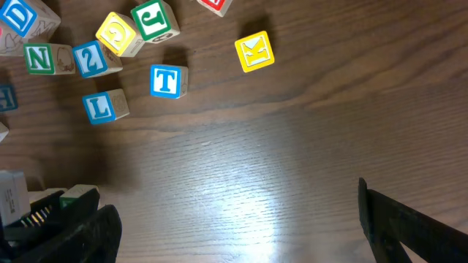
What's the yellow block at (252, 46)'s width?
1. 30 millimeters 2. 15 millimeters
1.
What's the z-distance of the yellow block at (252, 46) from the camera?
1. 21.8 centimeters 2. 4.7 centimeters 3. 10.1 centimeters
1.
